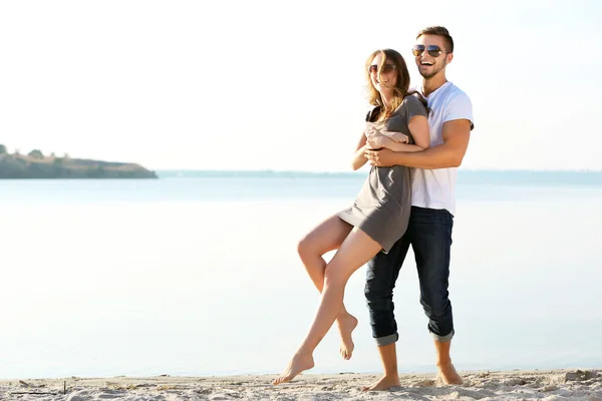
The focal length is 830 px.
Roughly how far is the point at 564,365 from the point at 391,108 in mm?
3256

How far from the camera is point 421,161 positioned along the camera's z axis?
14.4ft

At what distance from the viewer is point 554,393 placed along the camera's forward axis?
456 centimetres

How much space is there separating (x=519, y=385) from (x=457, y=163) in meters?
1.47

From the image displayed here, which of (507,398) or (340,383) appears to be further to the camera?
(340,383)

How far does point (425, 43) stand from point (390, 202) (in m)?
0.90

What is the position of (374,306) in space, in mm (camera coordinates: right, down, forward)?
(417, 599, 4719)

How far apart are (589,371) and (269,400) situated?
2316 millimetres

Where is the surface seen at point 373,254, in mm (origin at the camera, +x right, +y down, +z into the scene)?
(391, 289, 4488)

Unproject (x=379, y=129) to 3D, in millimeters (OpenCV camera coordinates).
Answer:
(429, -385, 4543)

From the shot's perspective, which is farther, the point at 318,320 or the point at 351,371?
the point at 351,371

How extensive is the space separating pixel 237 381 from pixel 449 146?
237 centimetres

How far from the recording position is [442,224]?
4543 mm

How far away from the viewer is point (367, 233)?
4.43m

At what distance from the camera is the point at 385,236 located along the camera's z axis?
4453 millimetres

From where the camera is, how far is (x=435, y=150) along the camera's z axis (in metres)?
4.40

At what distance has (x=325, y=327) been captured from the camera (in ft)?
14.6

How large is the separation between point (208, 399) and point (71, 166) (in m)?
71.9

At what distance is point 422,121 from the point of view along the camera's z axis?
4.45 m

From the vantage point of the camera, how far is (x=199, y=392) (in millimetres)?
4773
